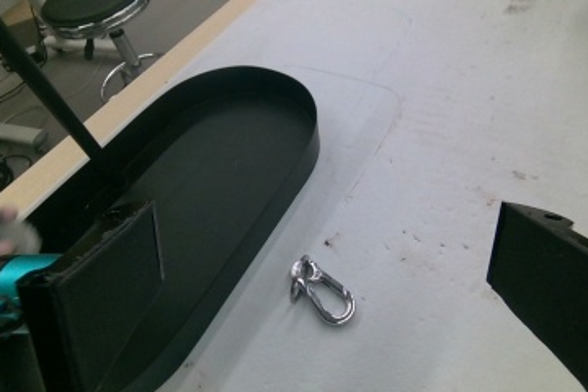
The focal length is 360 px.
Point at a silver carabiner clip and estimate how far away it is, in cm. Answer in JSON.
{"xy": [307, 275], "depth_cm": 22.9}
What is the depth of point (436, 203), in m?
0.249
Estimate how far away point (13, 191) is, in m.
0.338
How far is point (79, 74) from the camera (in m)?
1.617
